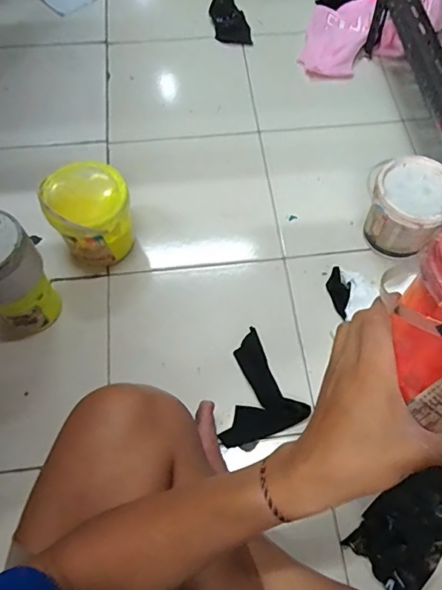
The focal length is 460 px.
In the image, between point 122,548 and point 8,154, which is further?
point 8,154

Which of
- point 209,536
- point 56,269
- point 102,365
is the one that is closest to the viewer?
point 209,536

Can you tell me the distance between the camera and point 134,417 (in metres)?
0.449

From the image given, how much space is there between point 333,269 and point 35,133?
0.740 metres

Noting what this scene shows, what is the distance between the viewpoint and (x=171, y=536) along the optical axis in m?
0.328

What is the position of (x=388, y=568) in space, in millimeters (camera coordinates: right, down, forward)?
(216, 354, 566)

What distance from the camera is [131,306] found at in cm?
77.2

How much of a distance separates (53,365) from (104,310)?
11.7 cm

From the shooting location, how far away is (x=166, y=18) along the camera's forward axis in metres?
1.211

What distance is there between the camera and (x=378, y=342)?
0.992 feet

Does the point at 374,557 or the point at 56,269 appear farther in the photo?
the point at 56,269

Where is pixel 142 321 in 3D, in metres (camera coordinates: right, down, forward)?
(-0.126, 0.044, 0.750)

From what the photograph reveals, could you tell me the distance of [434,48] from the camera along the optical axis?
32.31 inches

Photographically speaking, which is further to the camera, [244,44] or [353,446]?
[244,44]

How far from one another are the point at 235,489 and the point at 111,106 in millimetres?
883

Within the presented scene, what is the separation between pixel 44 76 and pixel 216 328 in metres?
0.770

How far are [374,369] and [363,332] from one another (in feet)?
0.089

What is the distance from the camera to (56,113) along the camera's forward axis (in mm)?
1098

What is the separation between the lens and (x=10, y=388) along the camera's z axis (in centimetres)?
71.3

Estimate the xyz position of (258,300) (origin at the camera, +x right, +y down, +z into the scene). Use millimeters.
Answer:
(62, 10, 752)

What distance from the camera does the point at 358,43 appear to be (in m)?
1.062

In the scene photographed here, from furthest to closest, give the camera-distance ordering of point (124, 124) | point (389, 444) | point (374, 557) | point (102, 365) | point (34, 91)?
point (34, 91) → point (124, 124) → point (102, 365) → point (374, 557) → point (389, 444)

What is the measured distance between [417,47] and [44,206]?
27.41 inches
